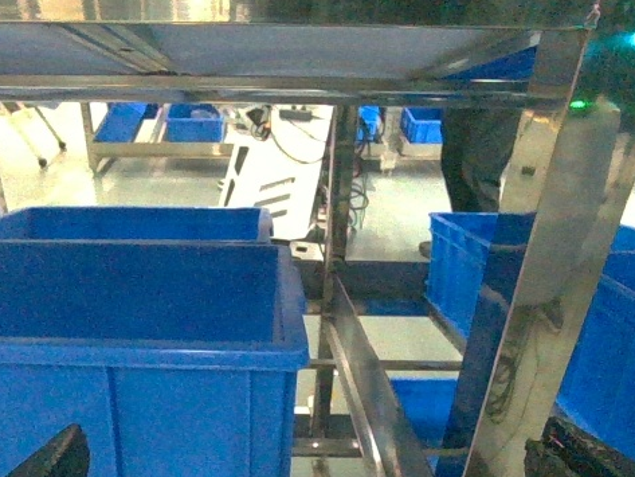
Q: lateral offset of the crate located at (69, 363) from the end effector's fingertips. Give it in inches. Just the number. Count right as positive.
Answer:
-5.6
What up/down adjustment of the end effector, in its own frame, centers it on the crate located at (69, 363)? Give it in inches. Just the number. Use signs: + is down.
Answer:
5.8
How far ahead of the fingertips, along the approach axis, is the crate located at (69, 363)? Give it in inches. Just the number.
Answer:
8.8
